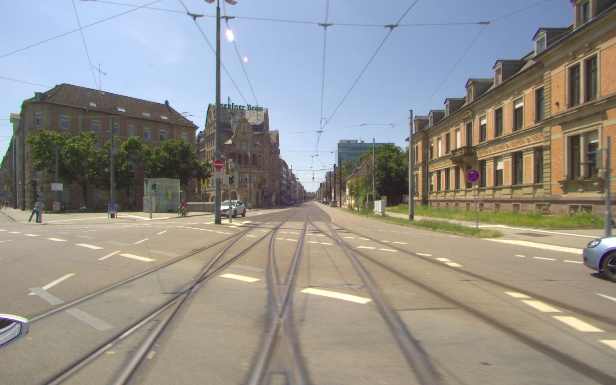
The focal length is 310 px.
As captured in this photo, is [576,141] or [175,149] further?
[175,149]

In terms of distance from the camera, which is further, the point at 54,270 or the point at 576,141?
the point at 576,141

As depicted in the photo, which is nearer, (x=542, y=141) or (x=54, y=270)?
(x=54, y=270)

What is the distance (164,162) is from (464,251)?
4926 centimetres

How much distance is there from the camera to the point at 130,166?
162 ft

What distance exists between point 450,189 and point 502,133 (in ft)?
34.9

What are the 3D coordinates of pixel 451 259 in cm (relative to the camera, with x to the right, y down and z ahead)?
(382, 155, 838)

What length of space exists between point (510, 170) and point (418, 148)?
2077 cm

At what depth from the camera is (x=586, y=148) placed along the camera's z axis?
18.4 metres

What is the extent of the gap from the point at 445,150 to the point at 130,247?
37611mm

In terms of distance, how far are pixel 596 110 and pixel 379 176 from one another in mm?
42312

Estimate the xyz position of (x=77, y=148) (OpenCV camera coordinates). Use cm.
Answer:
(-2860, -592, 3903)

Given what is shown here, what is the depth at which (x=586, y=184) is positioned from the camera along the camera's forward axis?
18164 mm

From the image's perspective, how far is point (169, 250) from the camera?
952 centimetres

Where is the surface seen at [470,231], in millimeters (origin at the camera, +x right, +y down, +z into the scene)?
(7686, 1523, 14930)

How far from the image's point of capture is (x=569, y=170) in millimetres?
19570

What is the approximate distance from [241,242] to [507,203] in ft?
80.2

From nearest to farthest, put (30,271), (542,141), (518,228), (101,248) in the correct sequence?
1. (30,271)
2. (101,248)
3. (518,228)
4. (542,141)

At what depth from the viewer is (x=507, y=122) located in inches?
1058

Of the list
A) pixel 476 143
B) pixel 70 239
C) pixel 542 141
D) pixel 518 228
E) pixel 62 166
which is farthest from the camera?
pixel 62 166

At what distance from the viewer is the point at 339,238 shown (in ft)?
42.9

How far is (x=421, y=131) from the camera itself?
47330mm

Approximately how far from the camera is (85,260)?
25.5 ft
